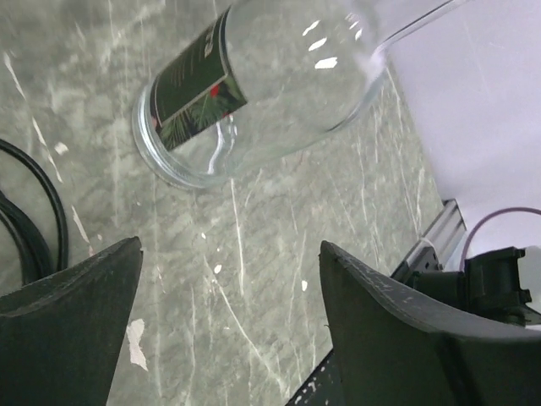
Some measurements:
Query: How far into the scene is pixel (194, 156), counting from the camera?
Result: 23.2 centimeters
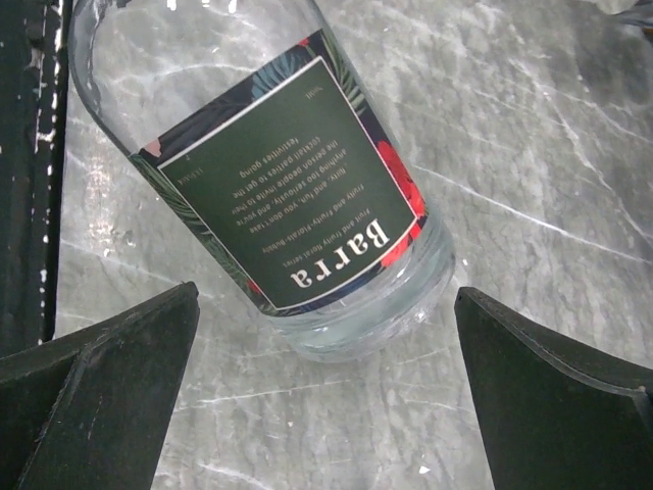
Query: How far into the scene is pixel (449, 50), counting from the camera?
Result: 31.9 centimeters
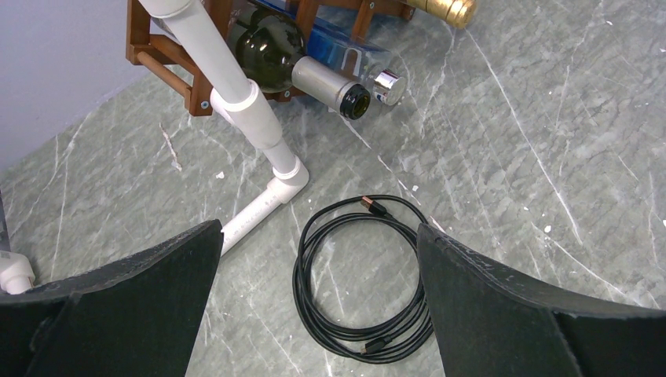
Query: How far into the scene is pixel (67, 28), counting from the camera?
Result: 48.1 centimeters
